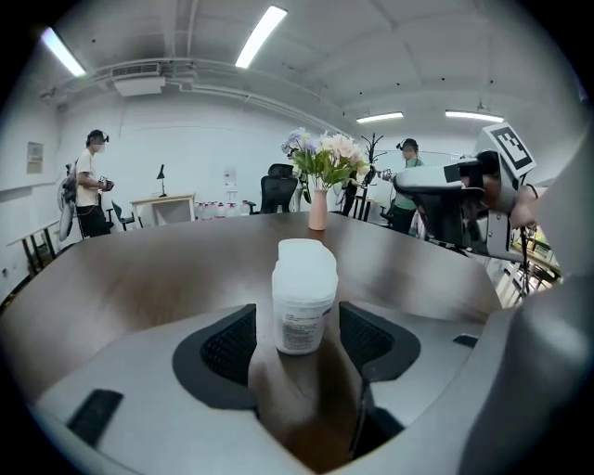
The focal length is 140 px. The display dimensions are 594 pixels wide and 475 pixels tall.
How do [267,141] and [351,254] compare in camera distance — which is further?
[267,141]

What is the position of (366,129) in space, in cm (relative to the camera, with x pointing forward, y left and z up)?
(375.5, -225.5, 355.2)

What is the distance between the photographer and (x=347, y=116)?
2.836m

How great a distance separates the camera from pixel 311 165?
0.379m

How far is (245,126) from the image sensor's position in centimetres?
248.7

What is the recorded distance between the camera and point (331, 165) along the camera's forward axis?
35.2 cm

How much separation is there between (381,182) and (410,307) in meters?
4.465

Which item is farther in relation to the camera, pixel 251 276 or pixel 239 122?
pixel 239 122

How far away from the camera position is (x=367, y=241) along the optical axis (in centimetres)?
38.4

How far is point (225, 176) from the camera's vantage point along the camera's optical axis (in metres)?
2.624

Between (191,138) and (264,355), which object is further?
(191,138)

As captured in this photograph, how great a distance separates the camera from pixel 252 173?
9.570ft

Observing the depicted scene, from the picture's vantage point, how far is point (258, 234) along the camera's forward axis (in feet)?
1.243

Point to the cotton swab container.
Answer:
[302,298]

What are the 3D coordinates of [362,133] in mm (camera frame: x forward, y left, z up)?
(3893, -2165, 3483)

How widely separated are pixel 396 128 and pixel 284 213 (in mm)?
4932

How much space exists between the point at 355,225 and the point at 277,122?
11.848 feet

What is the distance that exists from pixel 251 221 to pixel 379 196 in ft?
13.829
